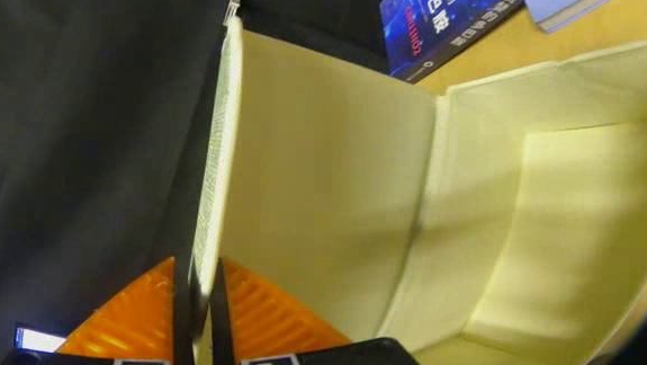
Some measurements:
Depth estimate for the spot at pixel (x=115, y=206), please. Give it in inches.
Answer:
About 26.1 inches.
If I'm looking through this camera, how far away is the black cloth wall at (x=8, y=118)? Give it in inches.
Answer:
About 21.3 inches.
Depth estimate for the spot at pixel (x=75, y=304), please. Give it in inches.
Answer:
About 25.6 inches.
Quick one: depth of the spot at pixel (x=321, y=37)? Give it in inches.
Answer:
About 30.9 inches.
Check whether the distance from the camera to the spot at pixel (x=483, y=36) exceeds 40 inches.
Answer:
No.
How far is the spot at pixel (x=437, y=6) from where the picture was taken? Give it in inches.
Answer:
About 16.5 inches.
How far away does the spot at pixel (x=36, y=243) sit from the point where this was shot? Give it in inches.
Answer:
About 23.6 inches.
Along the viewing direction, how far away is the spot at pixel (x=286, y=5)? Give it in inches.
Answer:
About 29.1 inches.
